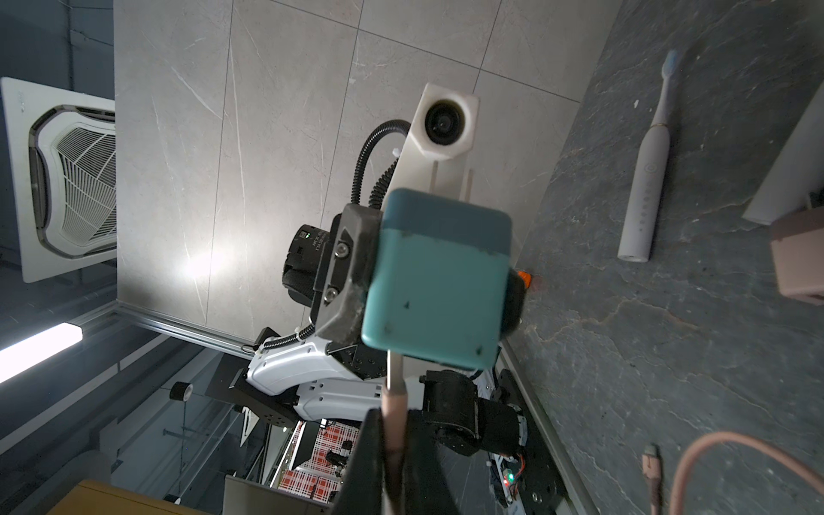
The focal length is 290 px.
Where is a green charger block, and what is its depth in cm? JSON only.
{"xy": [433, 313], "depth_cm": 8.0}
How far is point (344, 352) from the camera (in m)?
0.286
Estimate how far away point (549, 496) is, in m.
0.061
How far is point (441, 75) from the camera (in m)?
0.569
